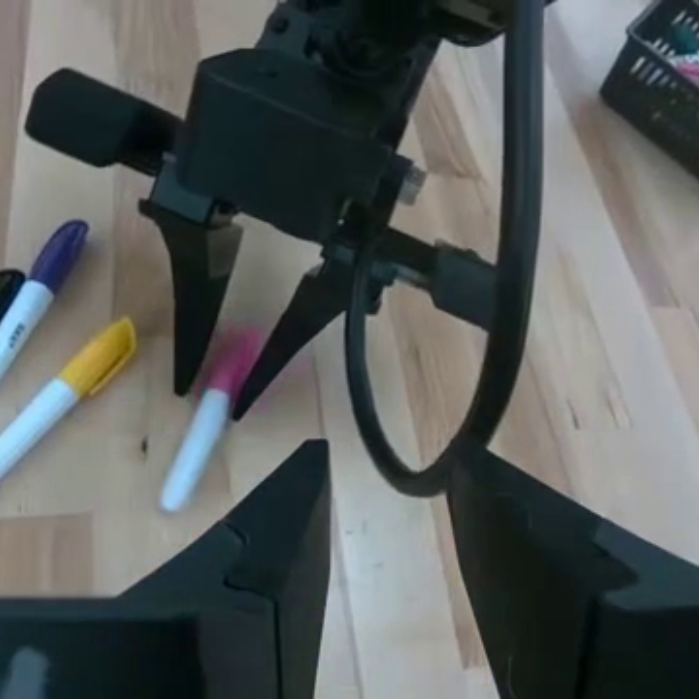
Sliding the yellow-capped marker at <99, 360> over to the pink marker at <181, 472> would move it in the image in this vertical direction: down.
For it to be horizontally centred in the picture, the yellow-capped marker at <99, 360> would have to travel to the right.
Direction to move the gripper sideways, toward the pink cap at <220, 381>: left.
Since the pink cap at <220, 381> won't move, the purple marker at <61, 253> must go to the right in the image to meet it.
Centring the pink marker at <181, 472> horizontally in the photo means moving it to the right.
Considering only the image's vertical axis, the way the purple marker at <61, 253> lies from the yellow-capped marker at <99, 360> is up.
